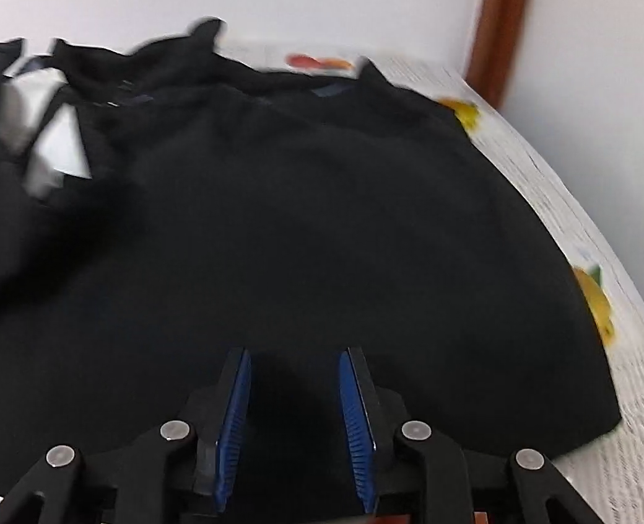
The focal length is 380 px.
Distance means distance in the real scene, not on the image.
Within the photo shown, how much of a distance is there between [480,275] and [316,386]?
0.328ft

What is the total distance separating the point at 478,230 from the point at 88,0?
55.8cm

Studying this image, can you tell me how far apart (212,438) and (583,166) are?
0.47 meters

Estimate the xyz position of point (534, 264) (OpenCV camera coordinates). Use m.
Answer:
(0.117, 0.002, 0.188)

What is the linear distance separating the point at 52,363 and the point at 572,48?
558mm

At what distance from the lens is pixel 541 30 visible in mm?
385

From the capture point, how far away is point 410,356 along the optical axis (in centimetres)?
14.8

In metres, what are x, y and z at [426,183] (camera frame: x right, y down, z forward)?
(0.062, -0.046, 0.219)

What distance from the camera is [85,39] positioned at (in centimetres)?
40.6

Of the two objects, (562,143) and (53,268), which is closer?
(53,268)

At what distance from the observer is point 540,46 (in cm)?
39.6

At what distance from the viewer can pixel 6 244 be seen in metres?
0.13

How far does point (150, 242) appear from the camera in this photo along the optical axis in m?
0.17

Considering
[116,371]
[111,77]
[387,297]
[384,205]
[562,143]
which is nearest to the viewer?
[116,371]

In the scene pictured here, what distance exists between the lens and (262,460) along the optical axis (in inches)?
4.59

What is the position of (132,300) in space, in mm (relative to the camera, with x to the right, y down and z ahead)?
(-78, 16, 145)

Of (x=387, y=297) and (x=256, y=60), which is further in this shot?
(x=256, y=60)

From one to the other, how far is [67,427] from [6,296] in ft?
0.23

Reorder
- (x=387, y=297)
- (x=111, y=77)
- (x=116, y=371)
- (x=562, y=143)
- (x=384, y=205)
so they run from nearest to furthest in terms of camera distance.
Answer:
(x=116, y=371)
(x=387, y=297)
(x=384, y=205)
(x=111, y=77)
(x=562, y=143)

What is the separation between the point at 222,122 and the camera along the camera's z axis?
238mm

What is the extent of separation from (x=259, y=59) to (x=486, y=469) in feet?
1.63

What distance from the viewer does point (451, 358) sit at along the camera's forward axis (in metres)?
0.15

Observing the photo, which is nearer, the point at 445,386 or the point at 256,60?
the point at 445,386
